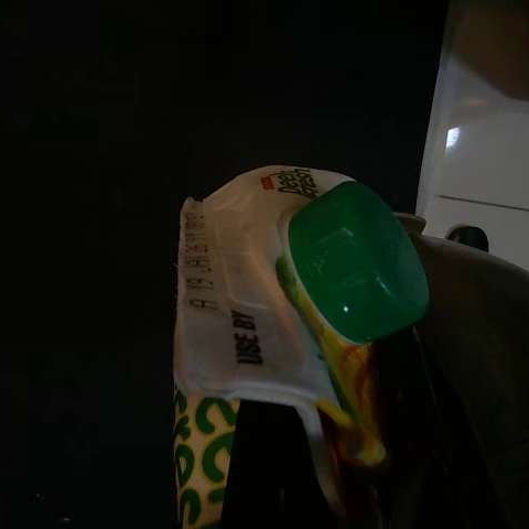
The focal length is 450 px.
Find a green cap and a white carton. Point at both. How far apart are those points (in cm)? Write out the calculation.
Green cap: at (354, 265), depth ≈ 6.5 cm
White carton: at (240, 331), depth ≈ 6.5 cm
Difference across the image ≈ 1.9 cm
Depth difference = 6.5 − 6.5 = 0.0 cm
Total distance = √(difference across the image² + depth difference²) = √(1.9² + 0.0²) = 1.9 cm
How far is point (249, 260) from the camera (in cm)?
7.5
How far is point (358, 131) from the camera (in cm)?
51.0
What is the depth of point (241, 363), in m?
0.062
